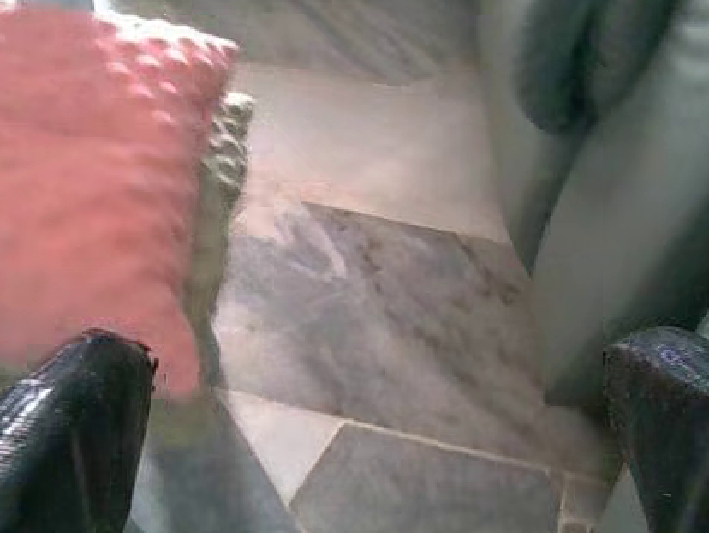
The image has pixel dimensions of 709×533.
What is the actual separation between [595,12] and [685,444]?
53.0 cm

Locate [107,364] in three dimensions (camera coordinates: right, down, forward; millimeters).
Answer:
(-30, 12, 84)

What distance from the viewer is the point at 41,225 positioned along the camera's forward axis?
0.302 m

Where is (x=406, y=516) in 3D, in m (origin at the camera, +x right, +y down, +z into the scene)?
(0.051, 0.241, 0.662)

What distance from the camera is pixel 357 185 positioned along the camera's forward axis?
3.224ft

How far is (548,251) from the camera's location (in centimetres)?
71.0

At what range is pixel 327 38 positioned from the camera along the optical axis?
49.50 inches

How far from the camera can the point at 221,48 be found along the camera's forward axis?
1.493ft

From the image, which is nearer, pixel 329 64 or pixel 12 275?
pixel 12 275

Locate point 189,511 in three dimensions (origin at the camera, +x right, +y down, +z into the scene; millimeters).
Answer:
(-157, 234, 650)

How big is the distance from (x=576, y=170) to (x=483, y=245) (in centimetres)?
27.8

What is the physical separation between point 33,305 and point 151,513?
423 millimetres

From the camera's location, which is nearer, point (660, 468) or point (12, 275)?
point (660, 468)

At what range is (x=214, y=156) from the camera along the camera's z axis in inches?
16.38

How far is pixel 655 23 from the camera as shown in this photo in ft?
1.635

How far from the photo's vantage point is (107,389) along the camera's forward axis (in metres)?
0.081

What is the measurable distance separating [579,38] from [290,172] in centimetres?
51.0

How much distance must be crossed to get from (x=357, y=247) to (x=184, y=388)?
24.05 inches

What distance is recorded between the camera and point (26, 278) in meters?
0.290

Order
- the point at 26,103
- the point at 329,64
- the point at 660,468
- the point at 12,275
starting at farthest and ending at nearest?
the point at 329,64 > the point at 26,103 > the point at 12,275 > the point at 660,468

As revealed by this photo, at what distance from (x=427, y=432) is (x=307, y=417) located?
5.00 inches

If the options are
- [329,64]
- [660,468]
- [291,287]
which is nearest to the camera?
[660,468]

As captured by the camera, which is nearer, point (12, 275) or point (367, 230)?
point (12, 275)
